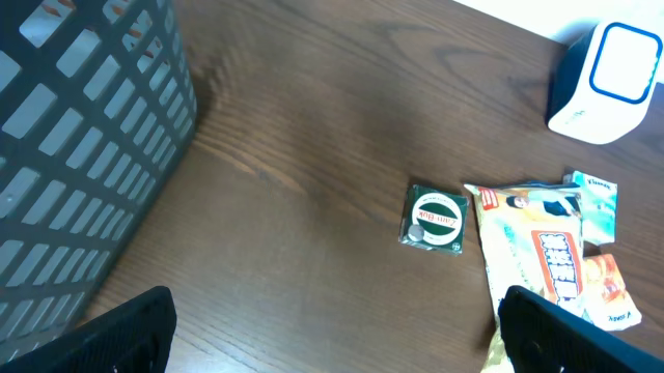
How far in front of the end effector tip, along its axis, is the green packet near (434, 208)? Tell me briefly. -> About 24.2 centimetres, forward only.
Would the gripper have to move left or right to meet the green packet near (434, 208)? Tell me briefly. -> Hmm, right.
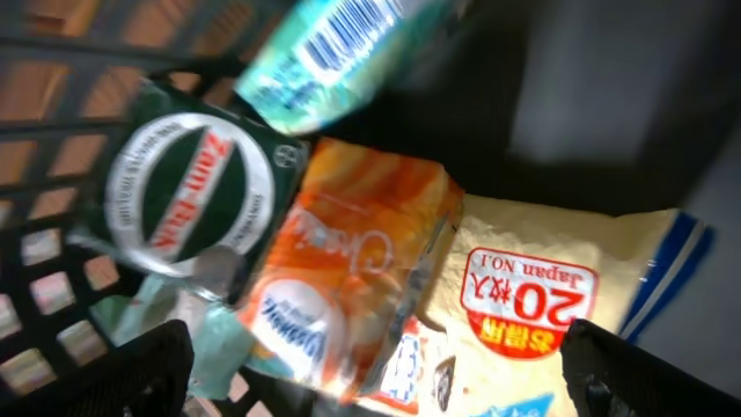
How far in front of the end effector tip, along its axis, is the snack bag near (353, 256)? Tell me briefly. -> About 2.6 centimetres, forward only.
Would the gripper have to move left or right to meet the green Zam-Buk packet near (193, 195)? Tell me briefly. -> Hmm, left.
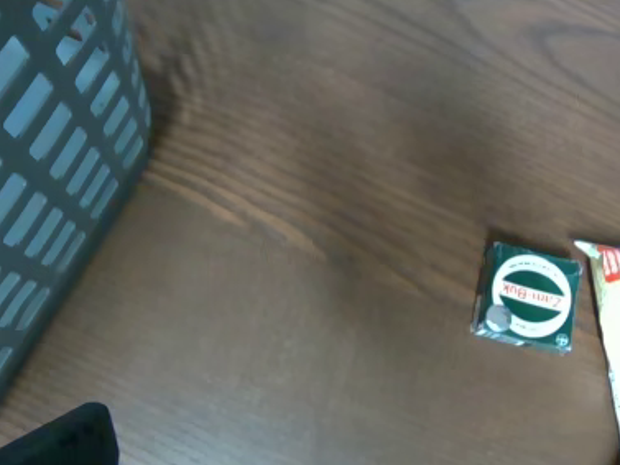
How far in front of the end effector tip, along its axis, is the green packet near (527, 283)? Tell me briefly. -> About 24.1 centimetres, forward only.
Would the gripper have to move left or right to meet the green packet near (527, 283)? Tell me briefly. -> Hmm, right.
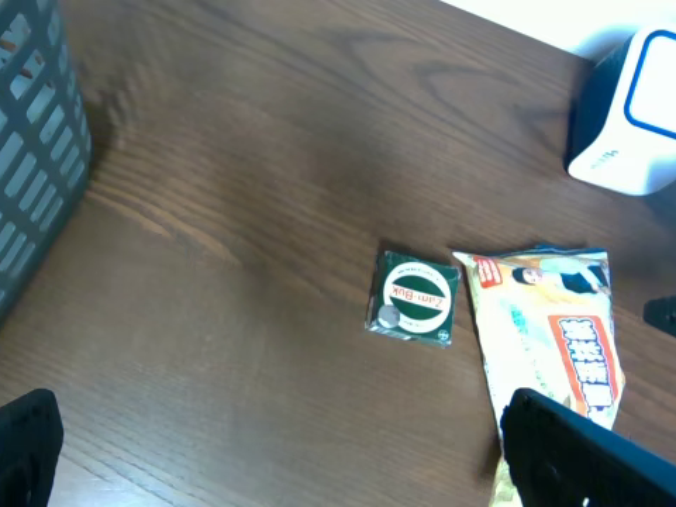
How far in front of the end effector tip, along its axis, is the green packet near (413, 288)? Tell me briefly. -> About 24.0 centimetres, forward only.
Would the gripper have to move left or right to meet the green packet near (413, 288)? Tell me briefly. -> Hmm, right.
